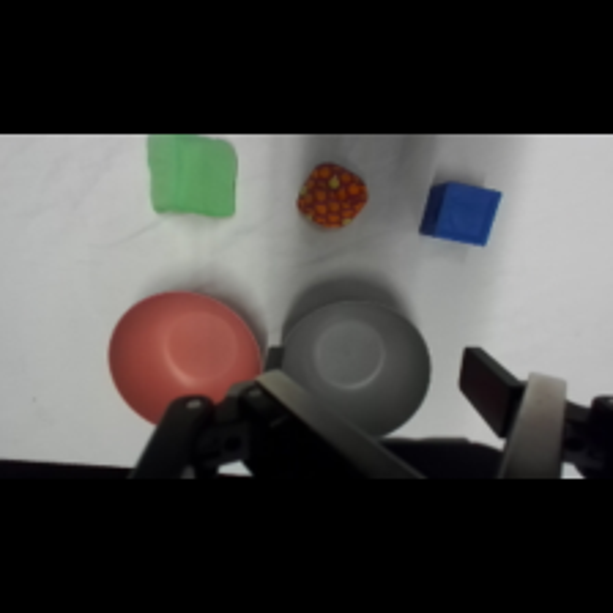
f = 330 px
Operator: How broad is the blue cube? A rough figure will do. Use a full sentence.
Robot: The real-world width of the blue cube is close to 65mm.
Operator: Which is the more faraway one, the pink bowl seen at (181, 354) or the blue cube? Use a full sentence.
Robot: Comparing the blue cube and the pink bowl seen at (181, 354), the more distant object is the pink bowl.
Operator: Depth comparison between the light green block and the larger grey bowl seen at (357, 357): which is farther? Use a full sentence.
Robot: As for the light green block and the larger grey bowl seen at (357, 357), the farther away is the larger grey bowl.
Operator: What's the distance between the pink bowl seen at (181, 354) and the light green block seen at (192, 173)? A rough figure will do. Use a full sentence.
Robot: The direct distance between the pink bowl seen at (181, 354) and the light green block works out to 222mm.
